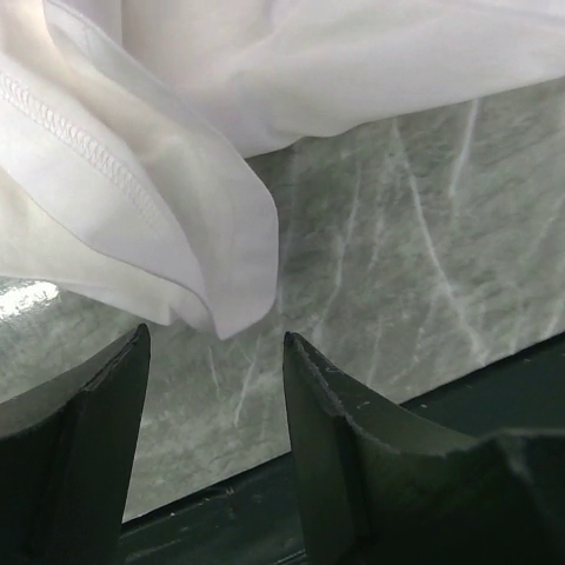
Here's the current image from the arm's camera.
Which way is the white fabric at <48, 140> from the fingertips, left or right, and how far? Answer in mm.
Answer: Left: 47 mm
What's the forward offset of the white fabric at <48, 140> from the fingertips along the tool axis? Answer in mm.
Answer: Approximately 32 mm
